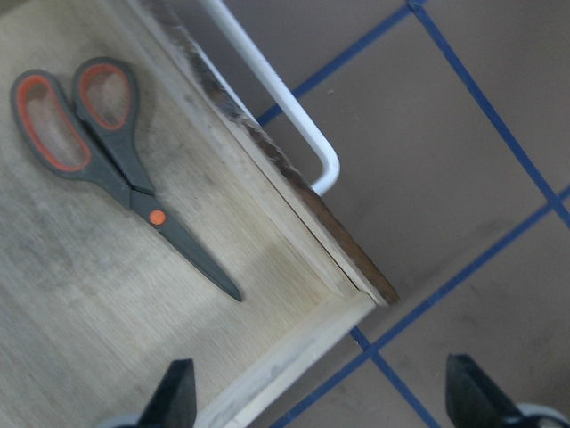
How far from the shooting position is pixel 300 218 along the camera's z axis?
258mm

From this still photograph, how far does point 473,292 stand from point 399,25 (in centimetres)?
26.9

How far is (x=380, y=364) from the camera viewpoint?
41.4 centimetres

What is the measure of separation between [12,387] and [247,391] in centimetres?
14.9

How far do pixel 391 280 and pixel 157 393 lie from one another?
12.58 inches

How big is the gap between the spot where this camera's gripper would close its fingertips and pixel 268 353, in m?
0.131

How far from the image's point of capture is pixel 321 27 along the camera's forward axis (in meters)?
0.384

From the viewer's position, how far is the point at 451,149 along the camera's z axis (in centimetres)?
40.1

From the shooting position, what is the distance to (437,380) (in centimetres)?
41.9

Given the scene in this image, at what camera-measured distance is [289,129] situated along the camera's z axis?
15.35 inches

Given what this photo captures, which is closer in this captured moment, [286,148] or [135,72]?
[135,72]

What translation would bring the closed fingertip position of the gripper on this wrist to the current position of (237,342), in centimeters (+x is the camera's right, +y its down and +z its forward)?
(-4.6, 3.0, 12.4)

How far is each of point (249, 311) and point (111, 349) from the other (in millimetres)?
93

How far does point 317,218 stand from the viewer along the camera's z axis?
0.233 meters

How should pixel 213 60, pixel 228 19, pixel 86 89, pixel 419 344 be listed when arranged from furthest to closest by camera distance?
pixel 419 344 → pixel 213 60 → pixel 86 89 → pixel 228 19

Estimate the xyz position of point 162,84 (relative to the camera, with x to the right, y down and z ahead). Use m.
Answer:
(-0.081, -0.087, 0.272)

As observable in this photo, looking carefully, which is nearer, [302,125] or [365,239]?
[302,125]

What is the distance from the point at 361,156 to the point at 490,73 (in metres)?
0.149

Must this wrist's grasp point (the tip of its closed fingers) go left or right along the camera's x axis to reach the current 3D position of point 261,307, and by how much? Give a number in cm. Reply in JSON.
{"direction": "left", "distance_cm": 2.9}

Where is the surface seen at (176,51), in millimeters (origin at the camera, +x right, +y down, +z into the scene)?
(-59, -89, 223)

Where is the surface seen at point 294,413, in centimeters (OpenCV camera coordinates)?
(0.8, 19.7, 41.2)

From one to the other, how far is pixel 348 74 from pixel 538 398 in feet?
1.260

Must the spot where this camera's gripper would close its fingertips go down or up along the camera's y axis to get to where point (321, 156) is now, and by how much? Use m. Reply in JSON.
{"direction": "up", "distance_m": 0.096}

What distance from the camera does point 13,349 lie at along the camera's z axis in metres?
0.260

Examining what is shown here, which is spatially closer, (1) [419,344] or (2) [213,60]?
(2) [213,60]

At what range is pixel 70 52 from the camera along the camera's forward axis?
27.0 cm

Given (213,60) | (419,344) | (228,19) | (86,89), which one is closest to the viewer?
(228,19)
